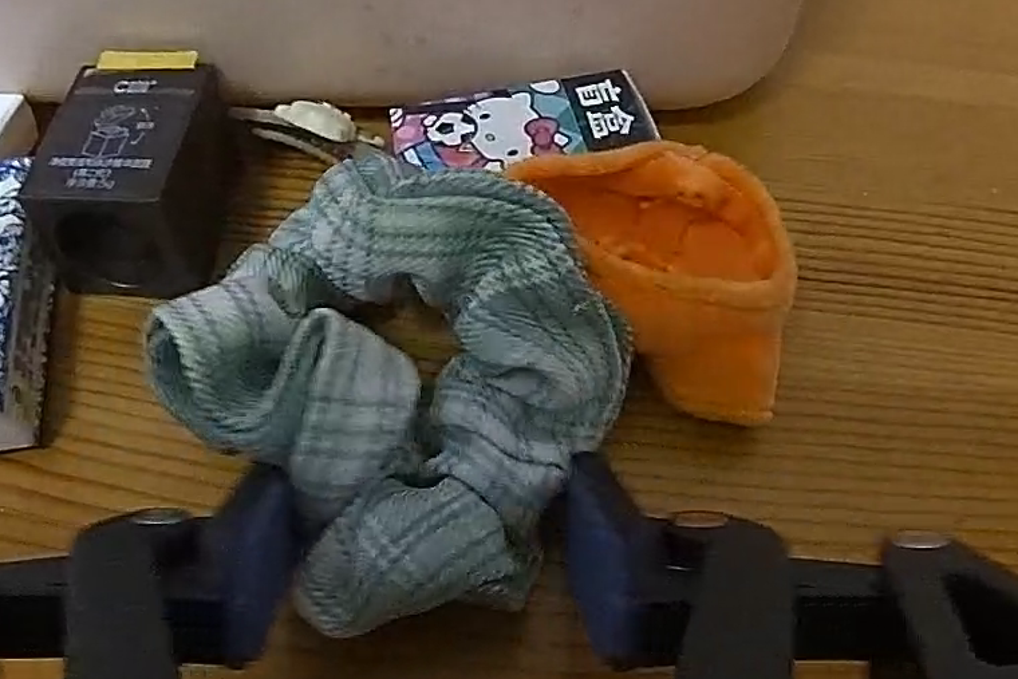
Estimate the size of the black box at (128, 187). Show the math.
Physical size ≈ 4.6 cm
Opposite edges: (128, 70), (128, 293)
Size in pixels = 293 − 70 = 223 px
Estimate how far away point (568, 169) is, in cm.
18.2
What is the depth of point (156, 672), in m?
0.069
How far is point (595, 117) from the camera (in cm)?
19.3
